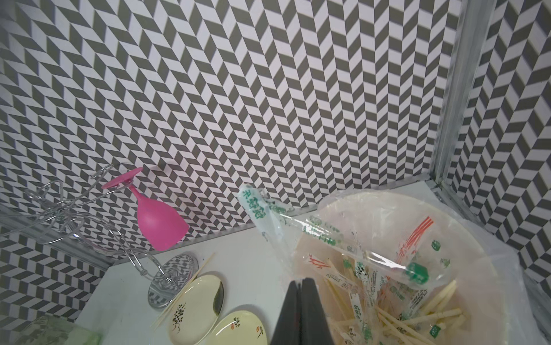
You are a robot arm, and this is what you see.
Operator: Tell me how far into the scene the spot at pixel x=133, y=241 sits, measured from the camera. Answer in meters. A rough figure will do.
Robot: Estimated at 0.66 m.
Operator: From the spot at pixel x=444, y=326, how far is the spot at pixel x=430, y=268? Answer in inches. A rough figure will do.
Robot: Roughly 2 in.
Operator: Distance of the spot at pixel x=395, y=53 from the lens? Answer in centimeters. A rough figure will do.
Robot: Somewhere near 33 cm.
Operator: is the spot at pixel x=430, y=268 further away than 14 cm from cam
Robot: yep
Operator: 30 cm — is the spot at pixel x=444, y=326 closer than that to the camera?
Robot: yep
